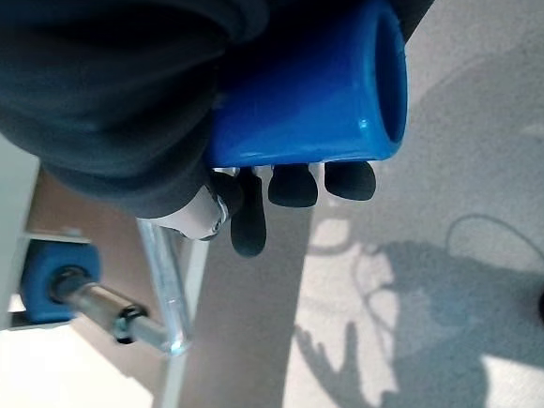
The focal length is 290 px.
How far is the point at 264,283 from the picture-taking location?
0.55m

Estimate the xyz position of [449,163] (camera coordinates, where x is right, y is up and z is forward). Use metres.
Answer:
(0.256, 0.057, 0.453)

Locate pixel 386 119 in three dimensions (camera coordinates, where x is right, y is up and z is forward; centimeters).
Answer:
(3.0, 2.2, 8.1)

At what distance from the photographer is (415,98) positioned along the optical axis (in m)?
0.49

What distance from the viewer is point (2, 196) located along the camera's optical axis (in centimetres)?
14.9

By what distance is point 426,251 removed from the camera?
1.451 ft

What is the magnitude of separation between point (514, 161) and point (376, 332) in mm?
301

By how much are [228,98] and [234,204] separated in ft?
0.15

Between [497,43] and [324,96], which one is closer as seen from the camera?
[324,96]

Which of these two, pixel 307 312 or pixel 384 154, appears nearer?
pixel 384 154

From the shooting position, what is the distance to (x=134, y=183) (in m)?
0.06

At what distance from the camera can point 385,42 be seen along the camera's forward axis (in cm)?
7.4

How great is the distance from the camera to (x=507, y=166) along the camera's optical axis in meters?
0.42

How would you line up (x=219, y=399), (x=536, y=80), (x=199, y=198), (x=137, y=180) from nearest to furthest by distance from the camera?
1. (x=137, y=180)
2. (x=199, y=198)
3. (x=536, y=80)
4. (x=219, y=399)

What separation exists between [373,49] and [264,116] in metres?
0.03

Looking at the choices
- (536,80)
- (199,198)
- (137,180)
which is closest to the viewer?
(137,180)

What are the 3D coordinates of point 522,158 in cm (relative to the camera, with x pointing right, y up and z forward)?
(32.9, 6.0, 41.6)

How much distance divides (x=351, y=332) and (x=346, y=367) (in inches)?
2.11

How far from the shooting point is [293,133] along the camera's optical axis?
0.08 meters

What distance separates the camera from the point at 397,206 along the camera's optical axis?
466 millimetres

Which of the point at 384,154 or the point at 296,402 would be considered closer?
the point at 384,154

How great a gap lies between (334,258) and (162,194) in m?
0.45

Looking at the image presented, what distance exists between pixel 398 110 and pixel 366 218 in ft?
1.37
